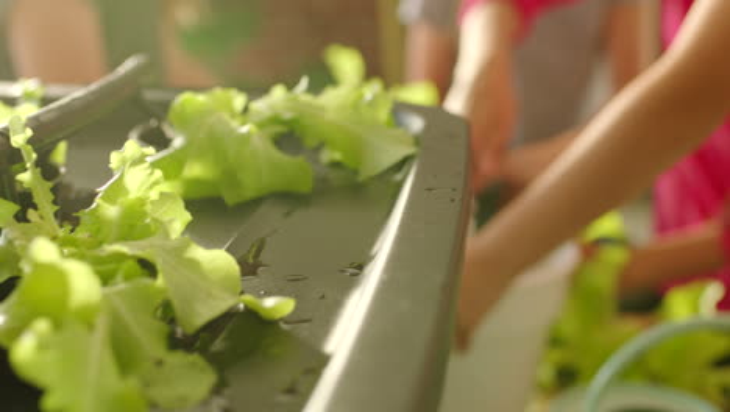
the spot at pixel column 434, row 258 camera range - 629 mm.
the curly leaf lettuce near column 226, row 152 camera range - 748 mm.
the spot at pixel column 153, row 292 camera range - 605 mm.
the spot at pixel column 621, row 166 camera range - 859 mm.
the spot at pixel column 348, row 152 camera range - 791 mm.
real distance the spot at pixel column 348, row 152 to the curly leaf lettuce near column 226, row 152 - 96 mm.
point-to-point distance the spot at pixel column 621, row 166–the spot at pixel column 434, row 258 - 291 mm.
